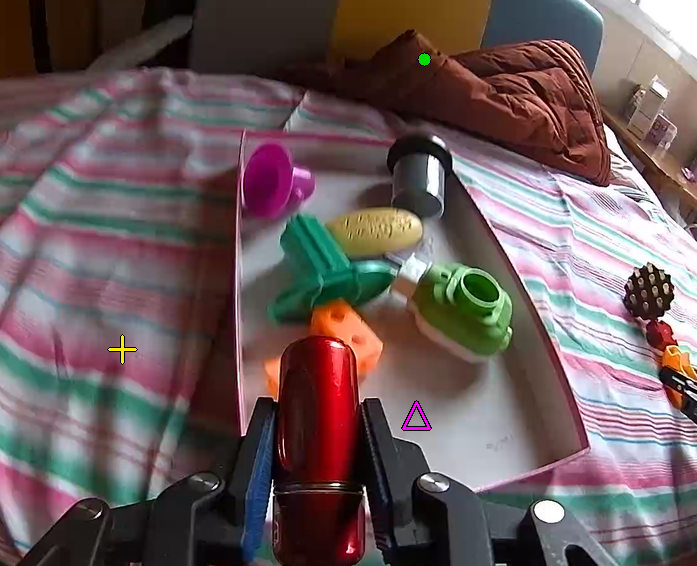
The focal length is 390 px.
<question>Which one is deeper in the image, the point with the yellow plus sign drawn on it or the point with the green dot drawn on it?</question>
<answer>point with the green dot drawn on it</answer>
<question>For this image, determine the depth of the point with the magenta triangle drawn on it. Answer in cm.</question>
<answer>20.0</answer>
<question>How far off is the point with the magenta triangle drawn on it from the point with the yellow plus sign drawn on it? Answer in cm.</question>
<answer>16.8</answer>
